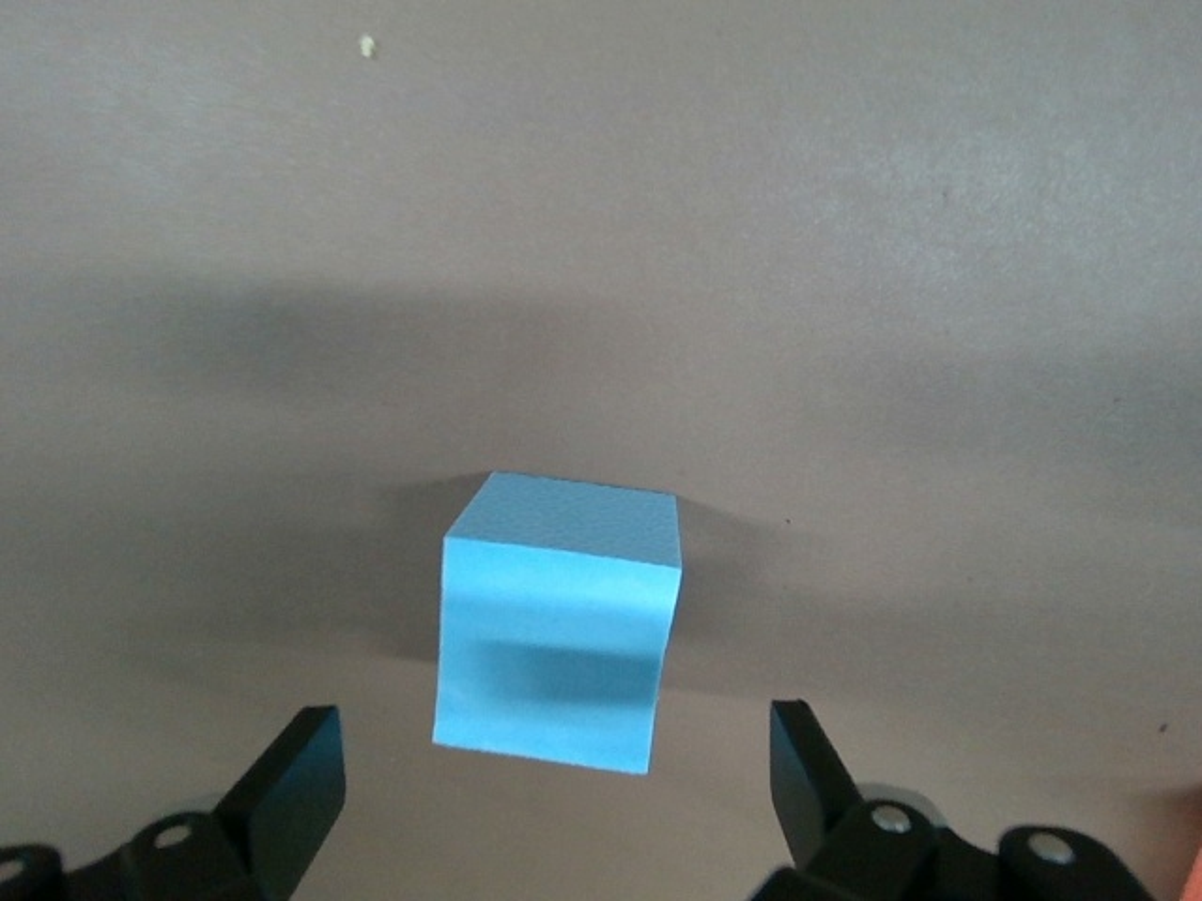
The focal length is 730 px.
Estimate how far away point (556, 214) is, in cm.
21.4
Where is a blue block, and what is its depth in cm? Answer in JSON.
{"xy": [560, 571], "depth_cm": 17.2}
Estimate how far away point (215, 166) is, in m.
0.215
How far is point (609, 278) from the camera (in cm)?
21.7
